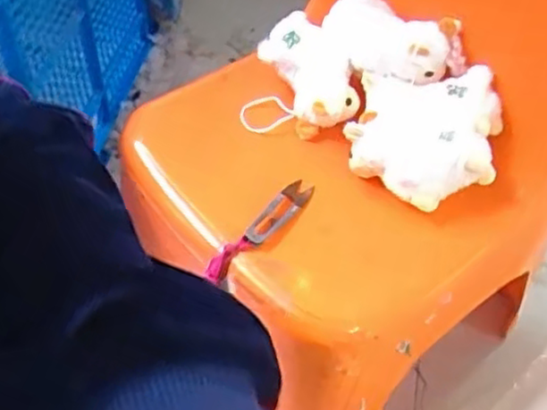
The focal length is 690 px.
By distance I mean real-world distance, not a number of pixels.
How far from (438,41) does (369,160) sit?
127 mm

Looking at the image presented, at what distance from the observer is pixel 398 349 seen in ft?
1.883

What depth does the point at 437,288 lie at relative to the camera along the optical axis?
22.83 inches

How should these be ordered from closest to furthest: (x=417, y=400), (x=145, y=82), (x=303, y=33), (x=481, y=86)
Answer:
(x=481, y=86) < (x=303, y=33) < (x=417, y=400) < (x=145, y=82)

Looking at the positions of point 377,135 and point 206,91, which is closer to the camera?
point 377,135

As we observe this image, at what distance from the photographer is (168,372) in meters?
0.222

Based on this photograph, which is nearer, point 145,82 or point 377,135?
point 377,135

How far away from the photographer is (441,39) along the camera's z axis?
24.72 inches

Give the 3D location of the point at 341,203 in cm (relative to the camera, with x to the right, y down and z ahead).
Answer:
(6.3, -0.2, 63.3)

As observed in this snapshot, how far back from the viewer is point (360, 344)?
0.542 metres

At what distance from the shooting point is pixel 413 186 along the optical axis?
599 mm

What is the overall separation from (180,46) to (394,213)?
625 mm

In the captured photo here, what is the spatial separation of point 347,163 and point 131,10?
573 mm

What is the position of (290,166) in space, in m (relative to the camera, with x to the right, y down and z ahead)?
(0.017, -0.037, 0.667)

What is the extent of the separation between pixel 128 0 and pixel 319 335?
0.703m

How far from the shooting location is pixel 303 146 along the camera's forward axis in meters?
0.674

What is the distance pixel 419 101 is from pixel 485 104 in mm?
60

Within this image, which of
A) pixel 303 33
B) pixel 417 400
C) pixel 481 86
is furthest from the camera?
pixel 417 400

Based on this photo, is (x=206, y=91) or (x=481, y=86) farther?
(x=206, y=91)

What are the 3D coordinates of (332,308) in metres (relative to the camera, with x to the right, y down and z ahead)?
(0.046, 0.082, 0.548)

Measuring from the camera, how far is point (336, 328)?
21.38 inches

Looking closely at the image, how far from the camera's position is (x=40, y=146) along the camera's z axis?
0.992 feet

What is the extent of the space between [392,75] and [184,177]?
0.734ft
